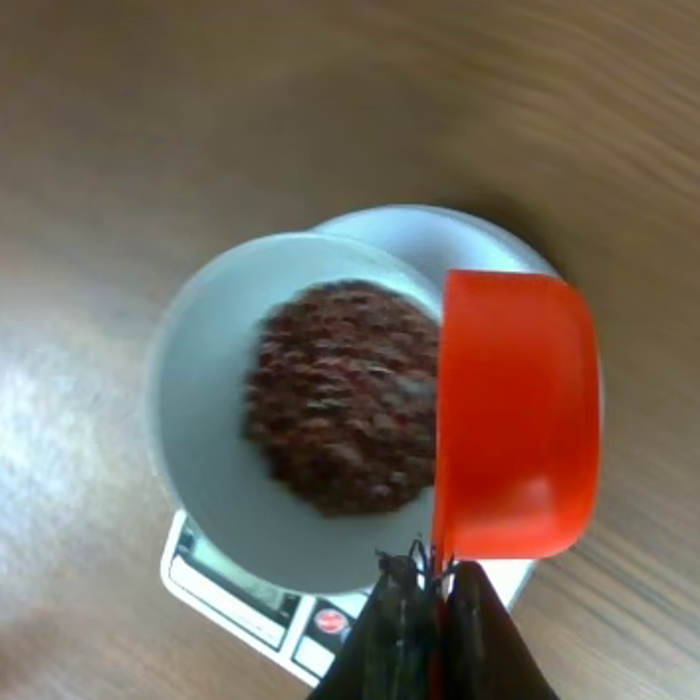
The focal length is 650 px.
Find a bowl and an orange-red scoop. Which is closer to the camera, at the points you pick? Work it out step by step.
Bowl: at (203, 405), depth ≈ 24.4 cm
Orange-red scoop: at (514, 415), depth ≈ 10.8 cm
Compare the depths: 10.8 < 24.4
Closer to the camera: orange-red scoop
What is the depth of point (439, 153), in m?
0.28
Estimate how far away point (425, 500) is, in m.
0.24
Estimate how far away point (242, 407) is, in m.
0.26
